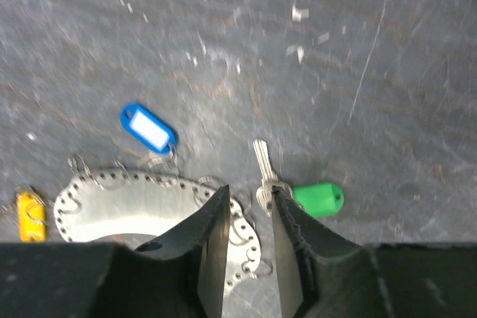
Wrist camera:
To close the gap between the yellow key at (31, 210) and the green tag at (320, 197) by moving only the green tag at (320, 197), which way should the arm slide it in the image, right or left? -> Left.
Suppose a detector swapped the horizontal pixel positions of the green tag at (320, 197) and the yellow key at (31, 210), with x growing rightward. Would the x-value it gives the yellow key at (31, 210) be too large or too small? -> Too large.
